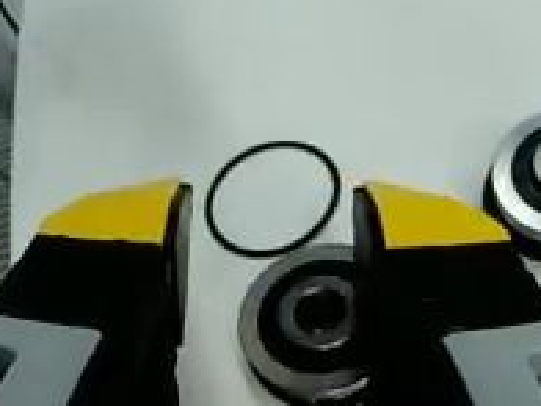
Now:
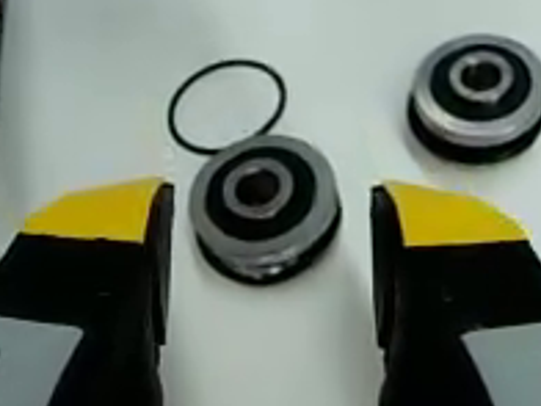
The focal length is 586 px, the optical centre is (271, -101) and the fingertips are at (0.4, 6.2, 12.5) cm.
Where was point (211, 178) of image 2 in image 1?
[264, 296]
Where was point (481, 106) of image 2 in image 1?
out of view
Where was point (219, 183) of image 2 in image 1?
[274, 303]
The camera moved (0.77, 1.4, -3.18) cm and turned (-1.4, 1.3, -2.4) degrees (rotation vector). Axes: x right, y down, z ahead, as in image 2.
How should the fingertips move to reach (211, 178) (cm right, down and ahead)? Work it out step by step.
Same point in image 1: (264, 296)
Lens distortion: too large to triangulate
Estimated depth ≈ 15.2 cm
Right of the camera ≈ -1.7 cm
Down from the camera ≈ 7.9 cm
From the fingertips = (right, down, depth) - fingertips = (-1.7, 7.9, 15.2) - (0.4, 6.2, 12.5) = (-2.1, 1.7, 2.7) cm
Between the fingers? no
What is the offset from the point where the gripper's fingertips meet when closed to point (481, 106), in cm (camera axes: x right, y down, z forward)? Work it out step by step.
Same point in image 1: out of view, so can't triangulate
Estimated depth ≈ 15.3 cm
Right of the camera ≈ 6.0 cm
Down from the camera ≈ 5.9 cm
From the fingertips = (right, down, depth) - fingertips = (6.0, 5.9, 15.3) - (0.4, 6.2, 12.5) = (5.6, -0.3, 2.8) cm
Between the fingers? no
